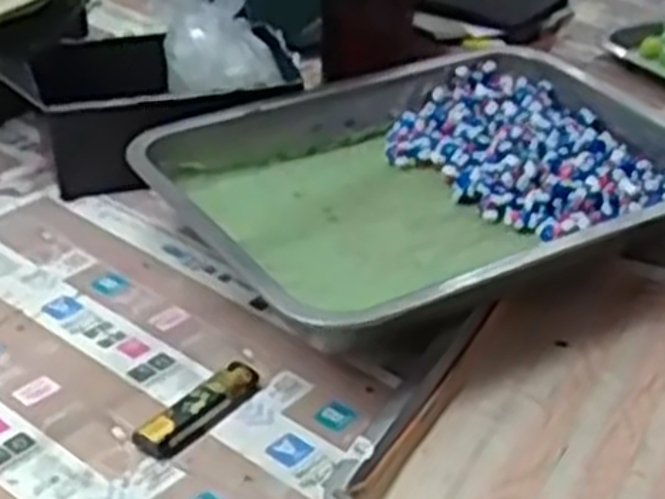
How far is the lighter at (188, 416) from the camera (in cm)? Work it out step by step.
Edges: (142, 452), (253, 368)
Physical size ~ 7.6 cm
Size in pixels = sqrt((253 - 142)**2 + (452 - 368)**2) = 139 px
Focal length ~ 1060 px
Distance from the camera = focal length * physical size / size in pixels = 1060 * 7.6 / 139 = 58.0 cm
